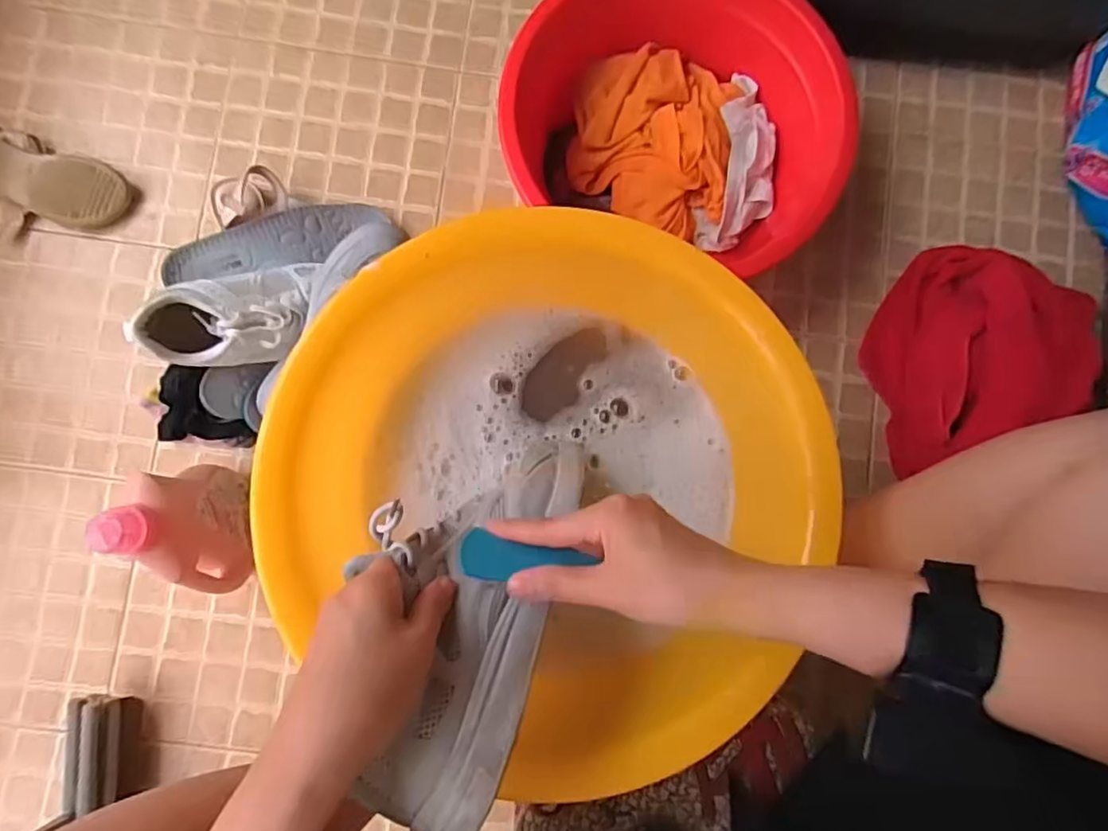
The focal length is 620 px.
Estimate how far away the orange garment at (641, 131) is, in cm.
79.0
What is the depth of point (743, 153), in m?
0.765
